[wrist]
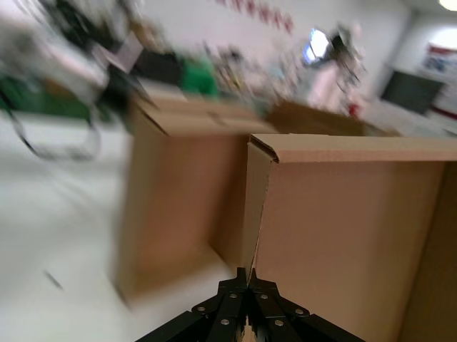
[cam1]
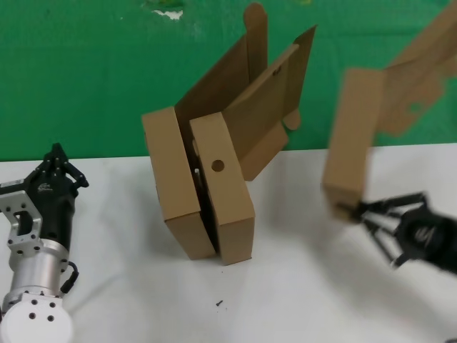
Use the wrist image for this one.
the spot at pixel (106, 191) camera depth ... 57.1 centimetres
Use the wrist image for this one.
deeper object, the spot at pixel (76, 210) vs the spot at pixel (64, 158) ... The spot at pixel (64, 158)
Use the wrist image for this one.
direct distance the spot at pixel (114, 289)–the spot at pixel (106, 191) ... 25.4 centimetres
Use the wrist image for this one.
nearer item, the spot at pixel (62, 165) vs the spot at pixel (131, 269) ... The spot at pixel (131, 269)
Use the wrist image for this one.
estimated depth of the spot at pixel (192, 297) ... 39.7 centimetres
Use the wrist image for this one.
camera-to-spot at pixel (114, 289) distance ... 36.7 centimetres
